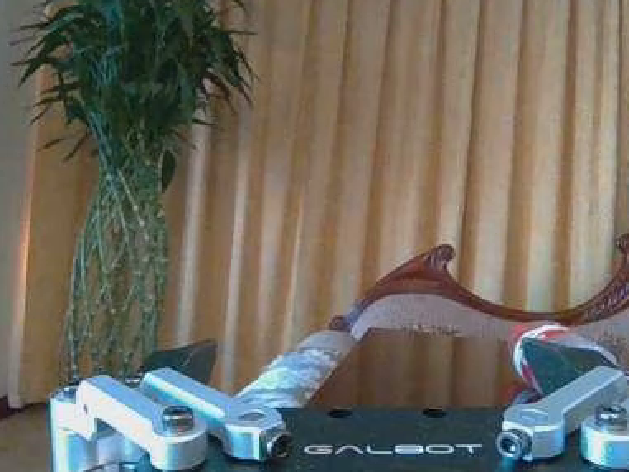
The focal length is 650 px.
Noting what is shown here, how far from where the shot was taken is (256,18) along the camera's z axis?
2665 mm

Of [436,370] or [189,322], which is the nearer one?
[436,370]

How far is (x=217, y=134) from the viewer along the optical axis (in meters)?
2.698

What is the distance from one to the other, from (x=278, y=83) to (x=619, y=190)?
1.408m

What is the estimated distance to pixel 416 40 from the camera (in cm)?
255.4

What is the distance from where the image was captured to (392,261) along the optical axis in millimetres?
2559

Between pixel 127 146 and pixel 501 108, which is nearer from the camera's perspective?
pixel 127 146

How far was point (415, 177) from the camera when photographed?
2.562 m

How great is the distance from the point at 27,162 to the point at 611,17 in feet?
8.137

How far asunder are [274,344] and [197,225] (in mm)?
584

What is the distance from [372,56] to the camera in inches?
101.81

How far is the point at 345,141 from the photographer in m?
2.611

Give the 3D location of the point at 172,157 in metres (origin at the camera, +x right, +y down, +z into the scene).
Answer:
(-0.488, -0.273, 2.256)

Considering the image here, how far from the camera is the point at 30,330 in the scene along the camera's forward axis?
9.421 feet

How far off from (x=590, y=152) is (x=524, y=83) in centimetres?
36.8

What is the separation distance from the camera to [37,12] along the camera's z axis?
8.678 ft

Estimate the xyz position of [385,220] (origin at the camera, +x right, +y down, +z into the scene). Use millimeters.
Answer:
(287, -65, 2589)

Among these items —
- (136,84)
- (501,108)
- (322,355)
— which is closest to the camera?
(322,355)

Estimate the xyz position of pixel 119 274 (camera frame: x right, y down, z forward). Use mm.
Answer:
(-636, 125, 2166)

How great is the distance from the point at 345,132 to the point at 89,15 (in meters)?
1.077

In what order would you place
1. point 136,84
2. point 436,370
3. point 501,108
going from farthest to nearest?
point 501,108 → point 136,84 → point 436,370

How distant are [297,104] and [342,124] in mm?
203

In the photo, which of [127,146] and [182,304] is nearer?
[127,146]
